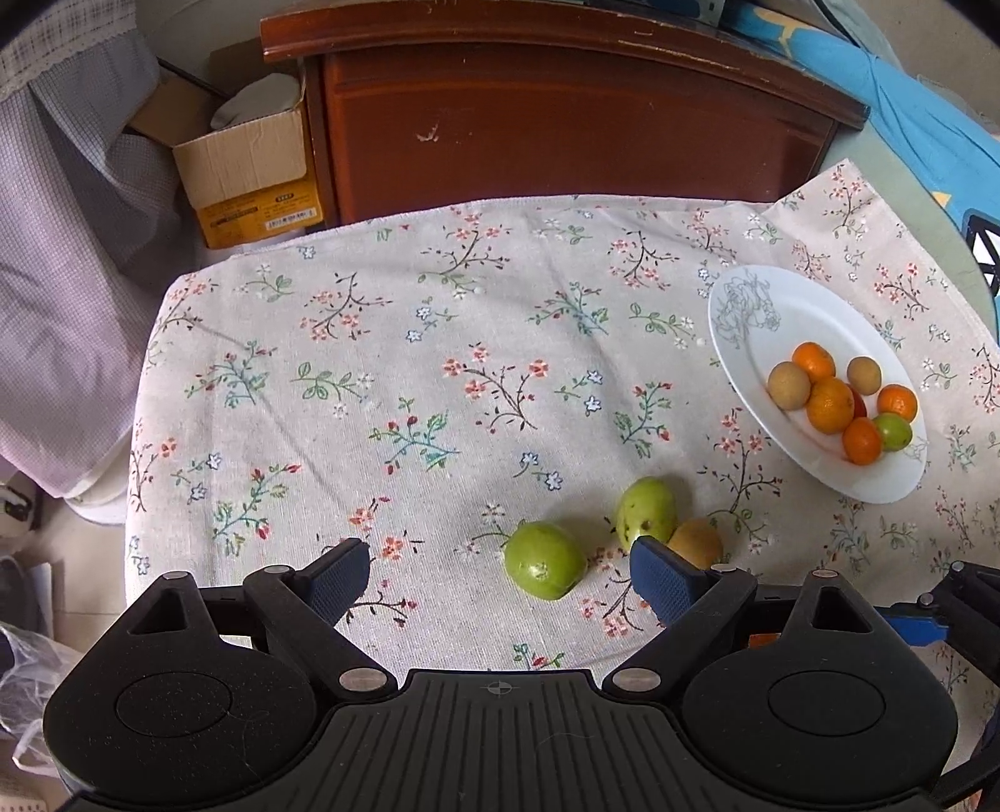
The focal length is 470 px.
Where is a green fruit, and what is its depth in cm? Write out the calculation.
Location: (544, 560)
Endpoints: (512, 533), (573, 587)
Apparent size = √((573 − 512)² + (587 − 533)²) = 81 px
Physical size ≈ 3.2 cm
Depth = focal length × physical size ÷ apparent size = 470 × 3.2 ÷ 81 = 18.6 cm
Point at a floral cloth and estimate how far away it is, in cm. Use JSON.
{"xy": [407, 374], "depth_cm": 24.3}
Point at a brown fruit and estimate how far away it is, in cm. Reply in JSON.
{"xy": [699, 542], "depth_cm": 18.4}
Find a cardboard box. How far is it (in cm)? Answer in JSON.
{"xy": [249, 175], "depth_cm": 33.4}
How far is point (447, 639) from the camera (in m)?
0.176
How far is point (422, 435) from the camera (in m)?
0.225
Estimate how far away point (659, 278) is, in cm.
30.5
